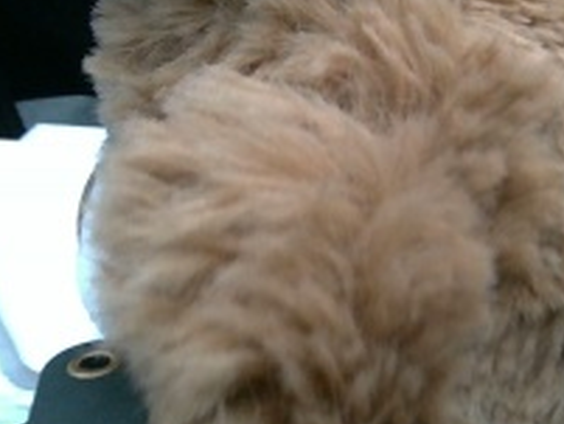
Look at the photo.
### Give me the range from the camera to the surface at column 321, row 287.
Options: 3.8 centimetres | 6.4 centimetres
6.4 centimetres

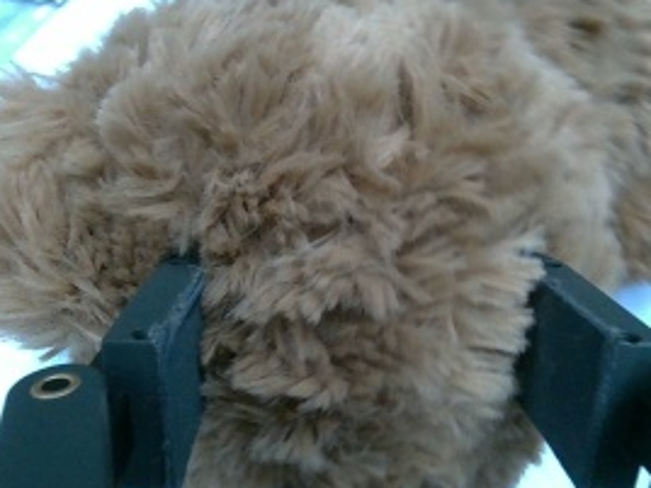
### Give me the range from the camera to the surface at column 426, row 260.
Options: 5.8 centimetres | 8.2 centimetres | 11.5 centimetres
8.2 centimetres

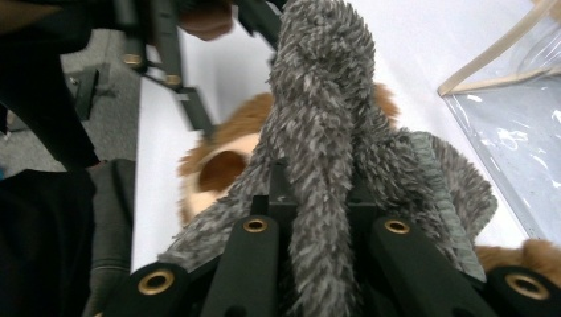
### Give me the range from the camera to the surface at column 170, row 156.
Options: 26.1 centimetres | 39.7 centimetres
26.1 centimetres

